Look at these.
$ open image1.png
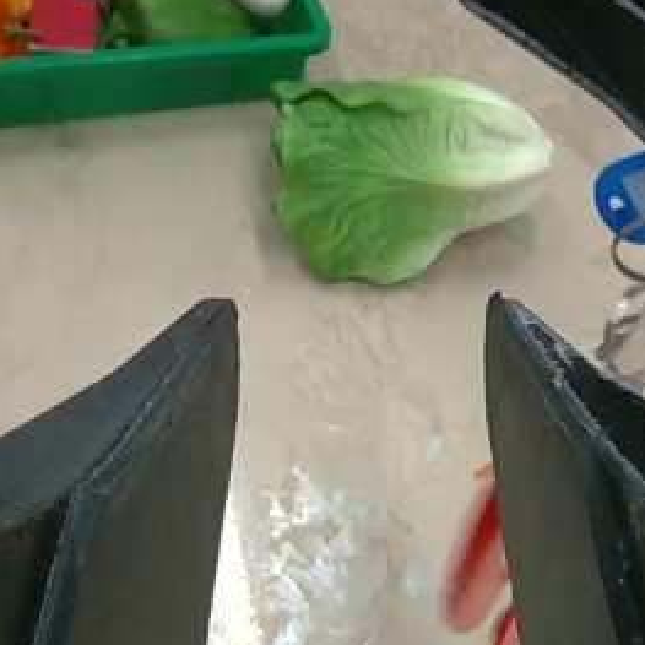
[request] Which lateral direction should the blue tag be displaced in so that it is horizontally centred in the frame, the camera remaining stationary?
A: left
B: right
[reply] A
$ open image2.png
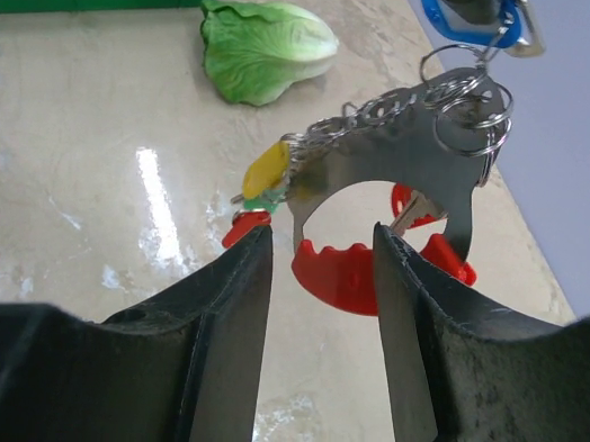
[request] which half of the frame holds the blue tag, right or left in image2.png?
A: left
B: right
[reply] B
